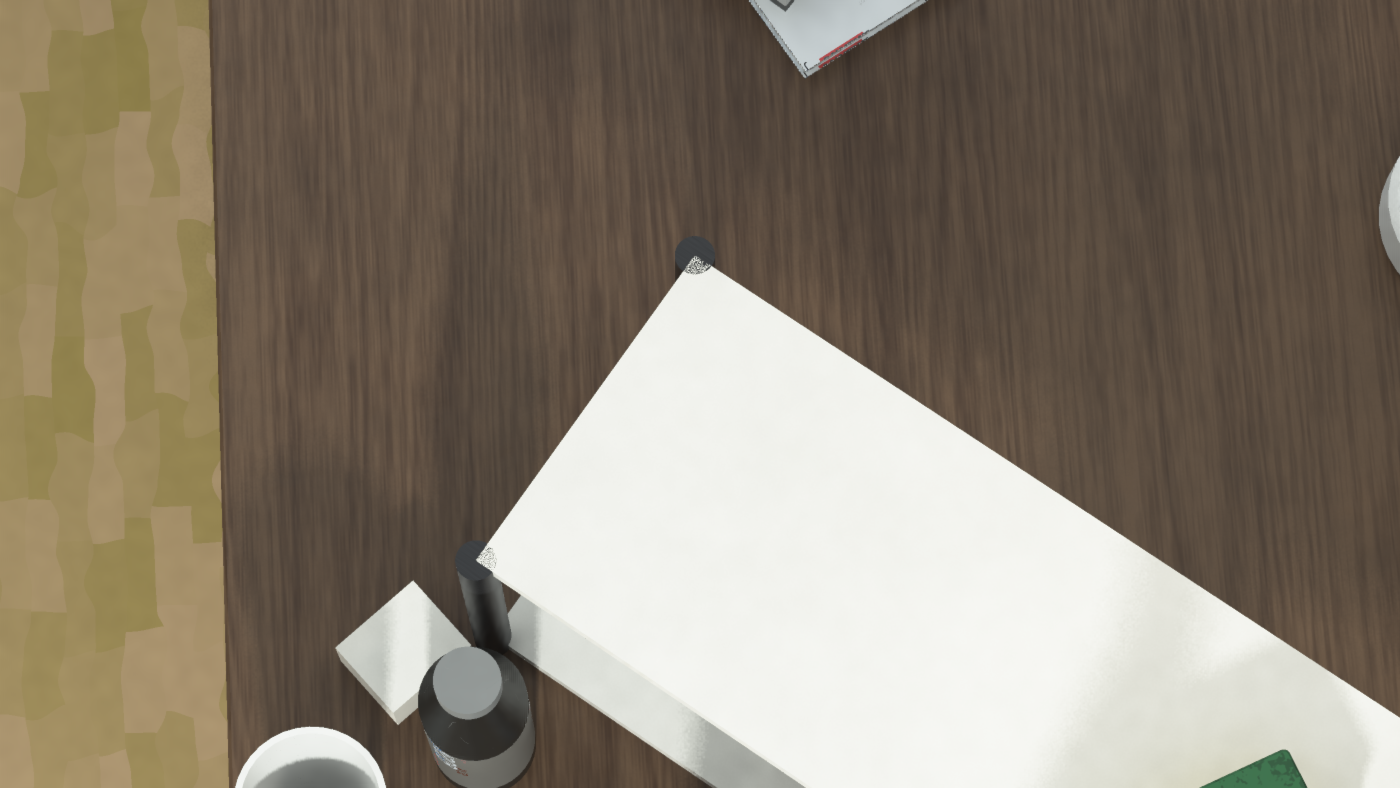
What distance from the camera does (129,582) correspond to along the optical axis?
253.5 centimetres

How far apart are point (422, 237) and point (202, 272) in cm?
70.0

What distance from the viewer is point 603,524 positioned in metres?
1.707

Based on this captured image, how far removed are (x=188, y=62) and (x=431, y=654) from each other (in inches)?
35.34

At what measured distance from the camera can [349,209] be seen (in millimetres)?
1922

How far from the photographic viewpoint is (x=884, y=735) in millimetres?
1683

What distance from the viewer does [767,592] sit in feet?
5.574

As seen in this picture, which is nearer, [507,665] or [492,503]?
[507,665]

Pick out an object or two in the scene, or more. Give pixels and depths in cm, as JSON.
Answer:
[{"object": "bottle", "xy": [477, 718], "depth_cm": 171.6}]

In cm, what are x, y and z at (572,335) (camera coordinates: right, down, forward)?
(-6.2, -2.9, 190.6)

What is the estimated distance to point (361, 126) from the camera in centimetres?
193.4

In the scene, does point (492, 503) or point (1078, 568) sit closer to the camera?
point (1078, 568)

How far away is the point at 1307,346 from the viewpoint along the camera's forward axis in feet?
6.254

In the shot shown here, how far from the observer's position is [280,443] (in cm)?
189.0

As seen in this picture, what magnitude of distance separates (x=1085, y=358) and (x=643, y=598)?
31.5cm

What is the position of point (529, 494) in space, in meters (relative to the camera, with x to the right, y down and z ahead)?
(-0.075, 0.044, 1.710)

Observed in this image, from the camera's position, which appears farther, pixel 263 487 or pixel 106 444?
pixel 106 444

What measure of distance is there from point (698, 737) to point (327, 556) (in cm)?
20.0
